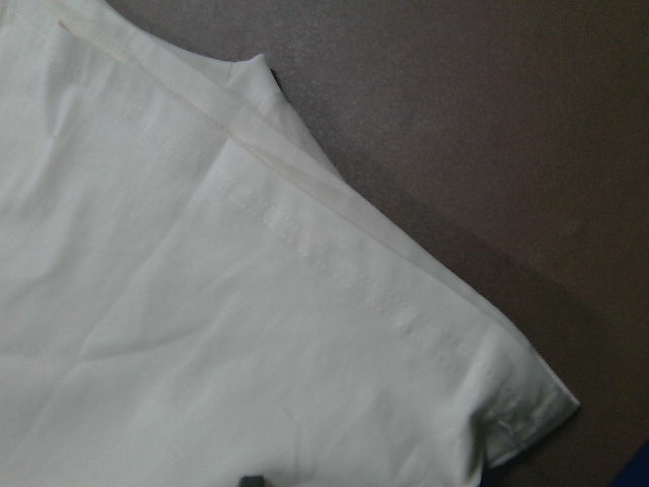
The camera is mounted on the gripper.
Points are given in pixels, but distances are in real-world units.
pixel (456, 404) distance from pixel (517, 210) ... 2.7 inches
camera range gap pixel (325, 35) over pixel (517, 210) ... 1.4 inches
estimated depth of pixel (497, 450) ... 5.8 inches
